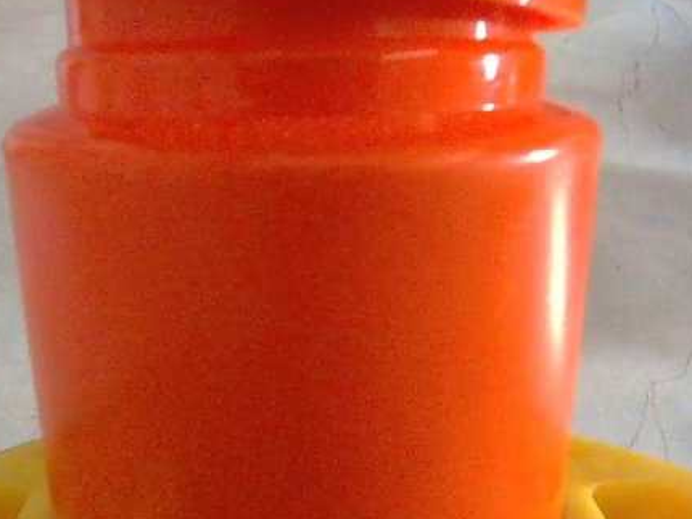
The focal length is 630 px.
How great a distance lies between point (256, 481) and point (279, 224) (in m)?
0.021

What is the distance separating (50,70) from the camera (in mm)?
369

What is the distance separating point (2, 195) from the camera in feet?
1.017

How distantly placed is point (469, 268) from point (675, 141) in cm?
38.6

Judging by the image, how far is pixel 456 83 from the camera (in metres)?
0.049

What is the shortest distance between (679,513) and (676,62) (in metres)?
0.436

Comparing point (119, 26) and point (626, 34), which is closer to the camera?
point (119, 26)

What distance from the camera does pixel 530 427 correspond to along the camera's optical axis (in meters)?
0.056

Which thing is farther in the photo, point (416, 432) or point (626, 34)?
point (626, 34)

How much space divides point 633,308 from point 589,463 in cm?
25.4

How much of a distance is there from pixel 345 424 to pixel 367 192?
1.8 cm

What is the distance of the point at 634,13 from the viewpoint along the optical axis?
0.460m

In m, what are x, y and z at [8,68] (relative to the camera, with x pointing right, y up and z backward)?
(-0.207, 0.117, -0.367)

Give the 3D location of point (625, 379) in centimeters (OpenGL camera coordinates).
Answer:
(12.0, -5.1, -28.2)

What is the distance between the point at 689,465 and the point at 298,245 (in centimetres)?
27.0

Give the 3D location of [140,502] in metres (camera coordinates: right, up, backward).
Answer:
(-0.017, -0.020, -0.053)

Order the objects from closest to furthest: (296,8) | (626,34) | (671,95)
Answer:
(296,8) → (671,95) → (626,34)

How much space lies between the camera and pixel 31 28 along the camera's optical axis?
1.290 feet

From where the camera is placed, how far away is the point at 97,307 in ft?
0.160

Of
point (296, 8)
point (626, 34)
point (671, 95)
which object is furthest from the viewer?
point (626, 34)

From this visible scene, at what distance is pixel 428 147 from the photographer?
4.6 cm

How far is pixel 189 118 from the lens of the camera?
47mm

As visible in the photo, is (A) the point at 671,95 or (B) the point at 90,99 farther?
(A) the point at 671,95
